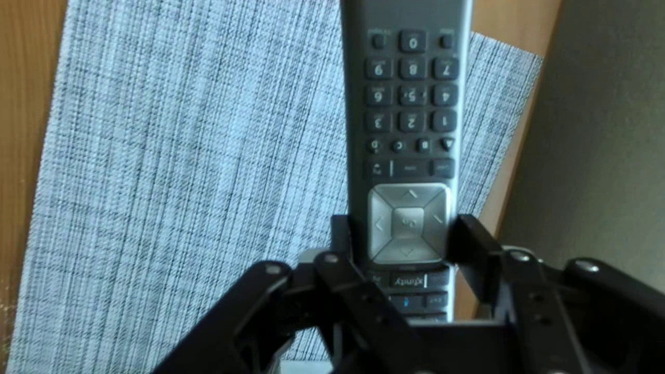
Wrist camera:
From the viewpoint of this shot, is the remote at pixel (410, 106) under 6 cm away? No.
